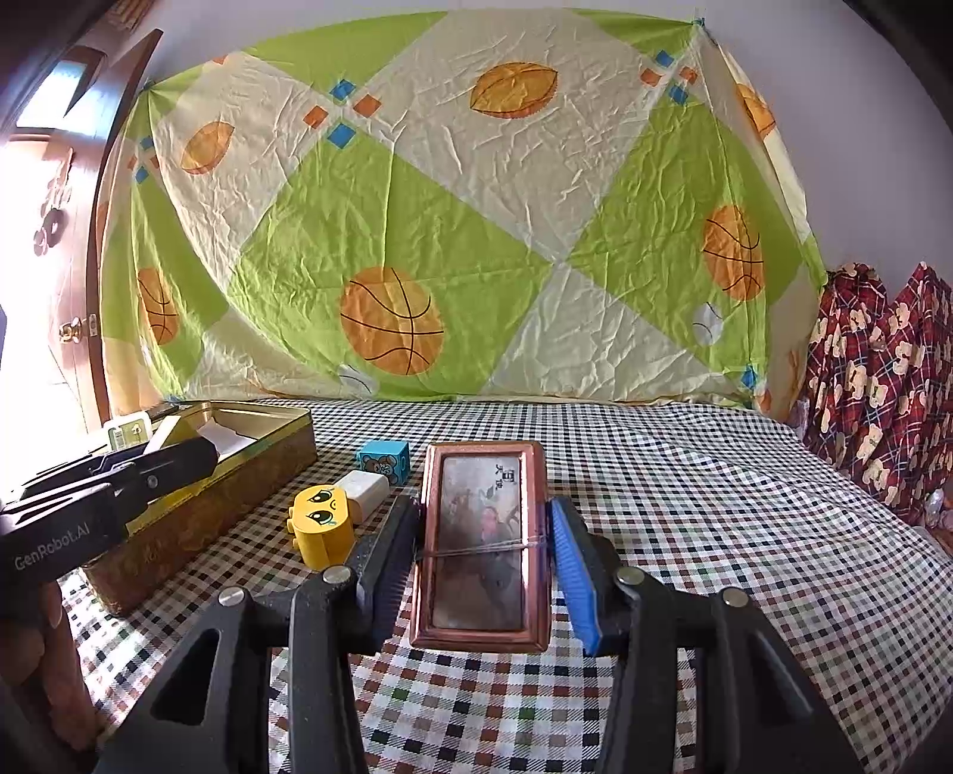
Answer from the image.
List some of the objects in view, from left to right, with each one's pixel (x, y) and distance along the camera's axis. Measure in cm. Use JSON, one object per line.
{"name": "yellow toy figure", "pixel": [320, 521], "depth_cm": 20.2}
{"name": "white eraser", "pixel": [365, 491], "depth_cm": 25.9}
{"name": "blue cube", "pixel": [390, 459], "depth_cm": 30.6}
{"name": "gold rectangular box", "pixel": [532, 633], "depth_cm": 9.1}

